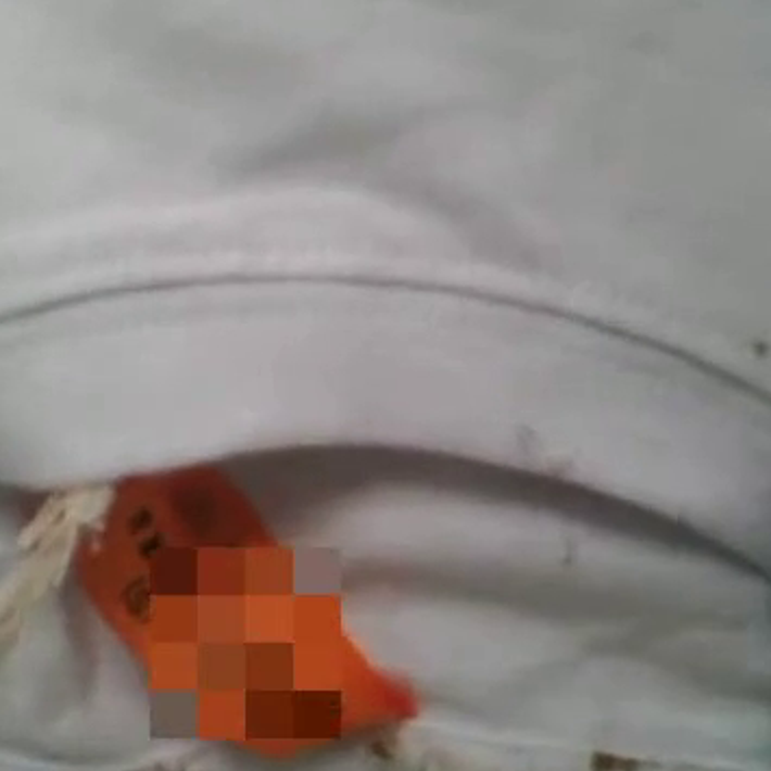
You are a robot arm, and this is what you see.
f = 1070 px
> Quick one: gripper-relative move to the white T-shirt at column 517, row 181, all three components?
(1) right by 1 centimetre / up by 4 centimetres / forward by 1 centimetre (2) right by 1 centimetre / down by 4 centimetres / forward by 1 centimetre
1
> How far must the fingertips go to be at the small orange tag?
2 centimetres
